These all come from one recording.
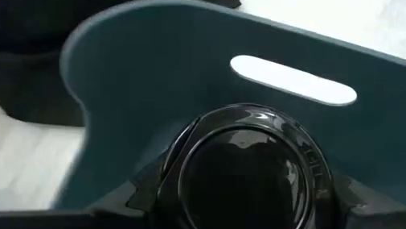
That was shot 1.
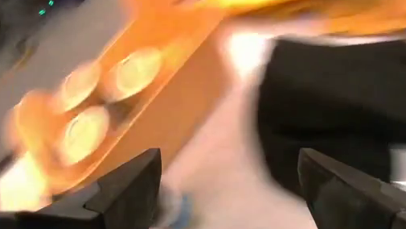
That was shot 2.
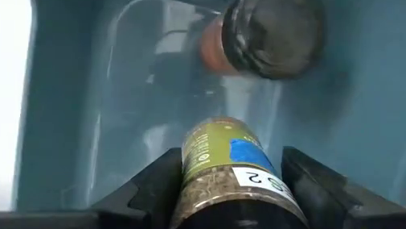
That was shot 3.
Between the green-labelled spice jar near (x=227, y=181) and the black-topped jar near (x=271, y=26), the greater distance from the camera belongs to the black-topped jar.
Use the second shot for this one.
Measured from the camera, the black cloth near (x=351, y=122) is 0.25 m away.
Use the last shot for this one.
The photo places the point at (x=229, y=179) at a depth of 0.07 m.
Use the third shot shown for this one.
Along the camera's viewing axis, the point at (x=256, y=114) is 0.24 m out.
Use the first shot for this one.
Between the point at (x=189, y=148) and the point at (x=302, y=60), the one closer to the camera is the point at (x=189, y=148).
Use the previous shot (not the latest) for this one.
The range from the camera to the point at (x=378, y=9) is 0.32 m.
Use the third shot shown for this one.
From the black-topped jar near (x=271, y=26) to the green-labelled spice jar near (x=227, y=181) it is 0.08 m.
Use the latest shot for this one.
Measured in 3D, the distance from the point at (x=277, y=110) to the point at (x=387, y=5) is 0.12 m.
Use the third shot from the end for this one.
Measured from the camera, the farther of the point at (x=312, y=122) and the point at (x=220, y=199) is the point at (x=312, y=122).
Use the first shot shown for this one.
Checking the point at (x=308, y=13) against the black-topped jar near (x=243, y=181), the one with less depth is the black-topped jar near (x=243, y=181).
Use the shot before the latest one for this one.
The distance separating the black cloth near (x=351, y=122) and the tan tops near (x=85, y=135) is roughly 0.27 m.
